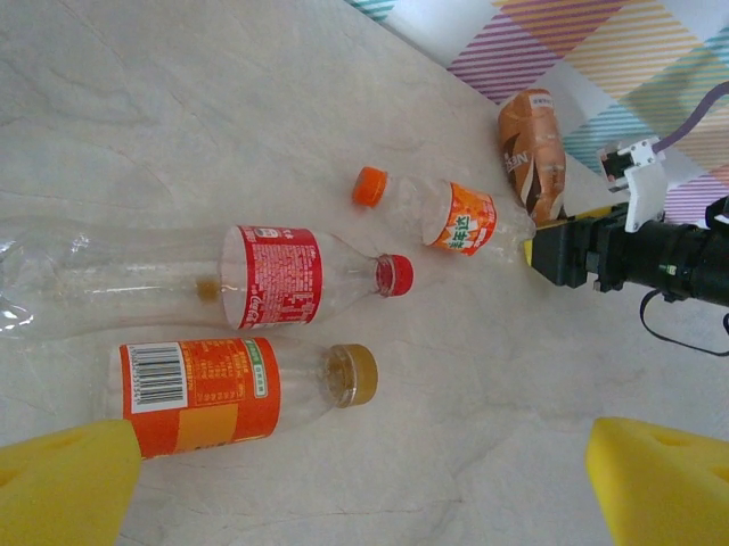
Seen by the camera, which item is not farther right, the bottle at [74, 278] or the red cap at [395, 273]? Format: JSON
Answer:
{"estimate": "the bottle"}
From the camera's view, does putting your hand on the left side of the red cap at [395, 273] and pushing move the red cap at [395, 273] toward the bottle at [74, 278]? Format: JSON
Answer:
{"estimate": "no"}
